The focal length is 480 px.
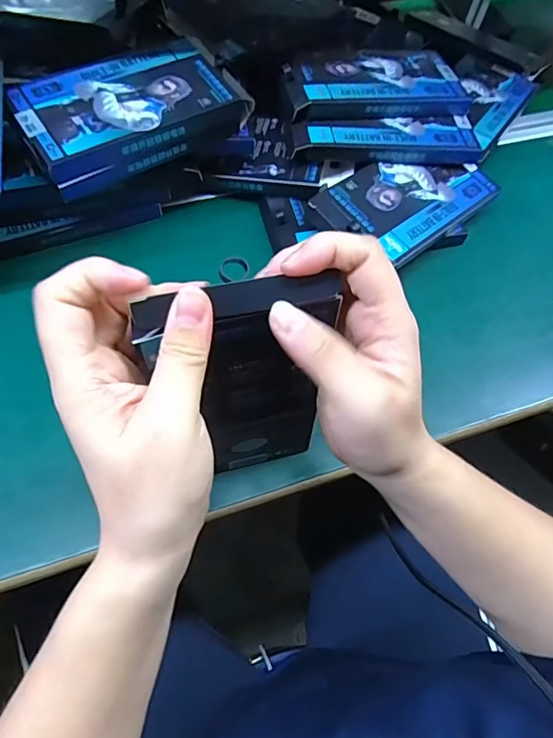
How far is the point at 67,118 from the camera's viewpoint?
14.41 inches

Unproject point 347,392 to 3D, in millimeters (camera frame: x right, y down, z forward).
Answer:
(30, 10, 203)

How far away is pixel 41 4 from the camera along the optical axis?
0.472 m

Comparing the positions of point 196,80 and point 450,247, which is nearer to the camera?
point 196,80

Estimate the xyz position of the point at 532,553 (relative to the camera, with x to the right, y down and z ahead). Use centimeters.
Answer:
(14.0, 10.1, 26.2)

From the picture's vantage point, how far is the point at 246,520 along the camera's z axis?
3.071 feet

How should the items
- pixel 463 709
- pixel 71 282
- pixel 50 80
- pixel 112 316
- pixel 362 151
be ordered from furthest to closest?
1. pixel 362 151
2. pixel 50 80
3. pixel 463 709
4. pixel 112 316
5. pixel 71 282

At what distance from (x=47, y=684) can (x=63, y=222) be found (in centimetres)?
35.9

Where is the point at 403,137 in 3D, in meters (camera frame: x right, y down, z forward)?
(0.120, -0.218, 0.450)

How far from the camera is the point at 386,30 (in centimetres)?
55.8

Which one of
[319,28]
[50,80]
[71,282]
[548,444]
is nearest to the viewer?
[71,282]

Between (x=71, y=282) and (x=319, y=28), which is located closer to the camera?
(x=71, y=282)

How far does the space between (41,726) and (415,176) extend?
0.479 m

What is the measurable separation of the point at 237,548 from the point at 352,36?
833mm

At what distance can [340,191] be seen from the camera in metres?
0.426

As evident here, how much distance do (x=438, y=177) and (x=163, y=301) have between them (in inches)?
14.32

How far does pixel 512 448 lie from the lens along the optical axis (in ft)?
3.524

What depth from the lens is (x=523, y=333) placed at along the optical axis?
430 millimetres

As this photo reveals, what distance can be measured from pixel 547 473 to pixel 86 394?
112.0cm

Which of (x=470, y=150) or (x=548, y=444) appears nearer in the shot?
(x=470, y=150)

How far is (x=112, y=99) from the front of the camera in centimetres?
37.9

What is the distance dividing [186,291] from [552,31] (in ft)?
4.937

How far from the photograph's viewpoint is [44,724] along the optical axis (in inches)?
8.32
